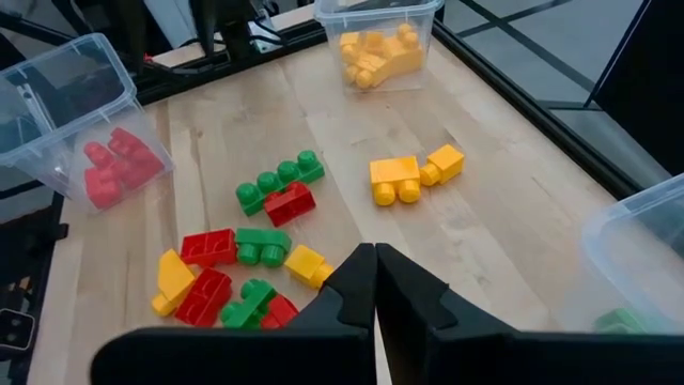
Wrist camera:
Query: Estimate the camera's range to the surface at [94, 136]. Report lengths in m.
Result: Roughly 0.448 metres.
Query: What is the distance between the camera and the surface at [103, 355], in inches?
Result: The surface at [103, 355] sits about 1.4 inches away.
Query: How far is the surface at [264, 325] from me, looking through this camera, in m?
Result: 0.367 metres, roughly.
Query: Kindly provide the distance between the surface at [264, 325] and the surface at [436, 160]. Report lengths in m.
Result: Around 0.288 metres.
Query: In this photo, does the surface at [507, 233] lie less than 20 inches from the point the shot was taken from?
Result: Yes
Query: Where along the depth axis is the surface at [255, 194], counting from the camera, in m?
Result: 0.470 metres, roughly.
